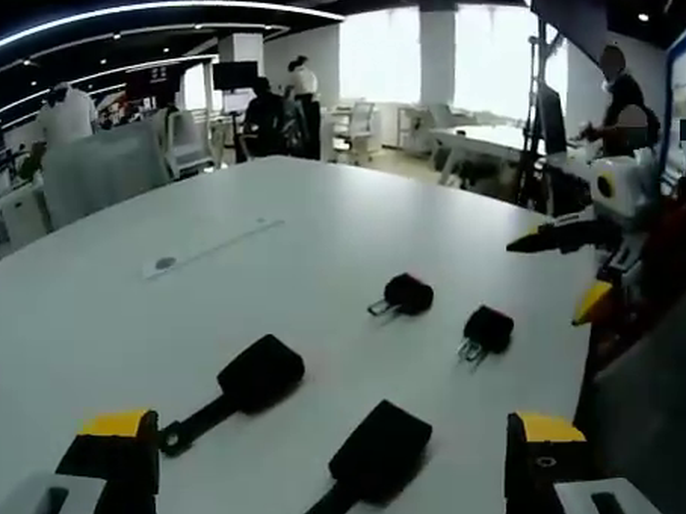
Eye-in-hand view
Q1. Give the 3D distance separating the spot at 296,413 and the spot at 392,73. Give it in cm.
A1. 487.0 cm

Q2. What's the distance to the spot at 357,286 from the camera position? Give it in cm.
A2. 41.4 cm

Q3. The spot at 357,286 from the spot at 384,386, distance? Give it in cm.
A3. 16.0 cm

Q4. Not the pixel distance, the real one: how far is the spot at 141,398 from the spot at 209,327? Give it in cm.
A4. 11.9 cm

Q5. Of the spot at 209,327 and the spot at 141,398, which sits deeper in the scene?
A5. The spot at 209,327

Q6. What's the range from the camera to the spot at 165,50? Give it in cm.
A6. 487.0 cm

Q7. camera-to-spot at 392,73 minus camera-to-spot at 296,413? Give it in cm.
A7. 388.2 cm

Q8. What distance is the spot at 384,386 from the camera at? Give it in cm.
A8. 27.7 cm

